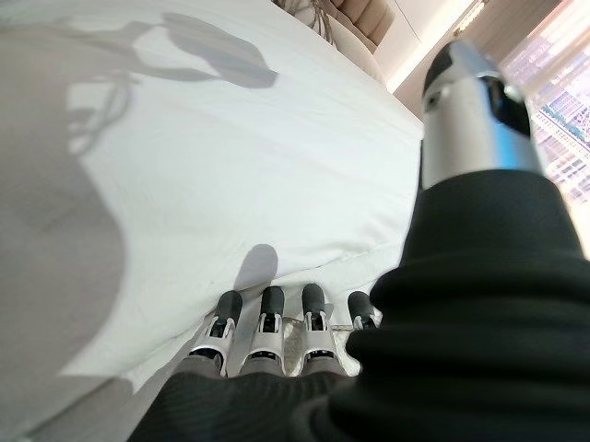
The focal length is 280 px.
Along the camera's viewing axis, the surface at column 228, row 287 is 15.2 centimeters out.
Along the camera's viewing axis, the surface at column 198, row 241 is 15.8 centimeters out.
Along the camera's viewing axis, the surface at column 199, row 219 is 16.5 centimeters out.
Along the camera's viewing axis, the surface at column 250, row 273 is 16.1 centimeters out.
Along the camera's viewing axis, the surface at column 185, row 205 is 16.6 centimeters out.
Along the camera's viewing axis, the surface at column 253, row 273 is 16.2 centimeters out.
